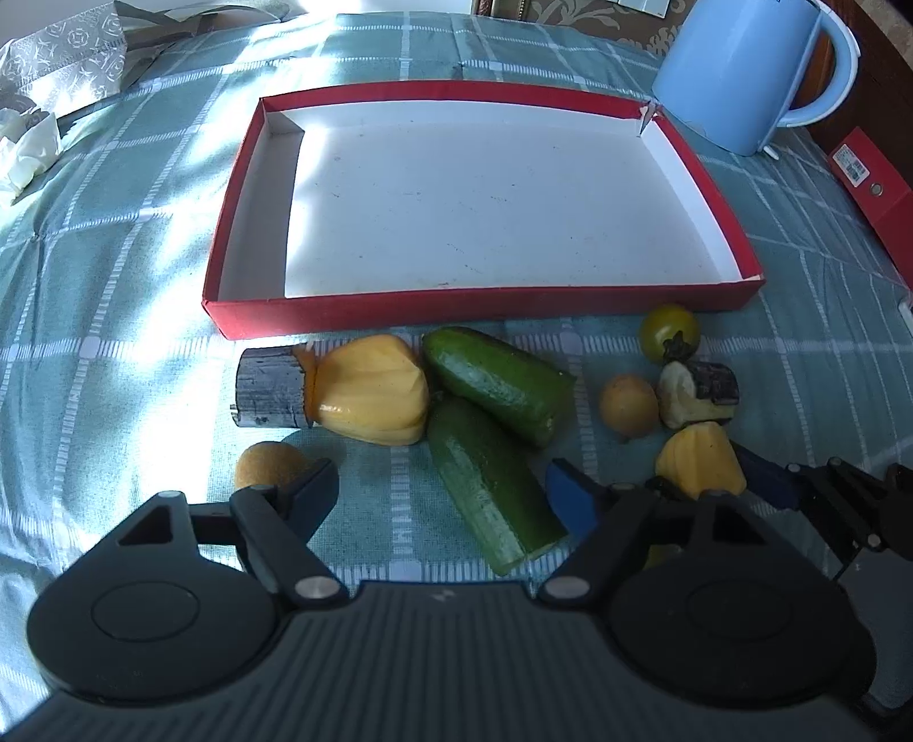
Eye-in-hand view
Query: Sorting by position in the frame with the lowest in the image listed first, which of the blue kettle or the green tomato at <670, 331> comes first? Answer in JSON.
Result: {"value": "the green tomato"}
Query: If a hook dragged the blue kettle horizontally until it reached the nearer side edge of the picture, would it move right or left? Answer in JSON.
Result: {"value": "right"}
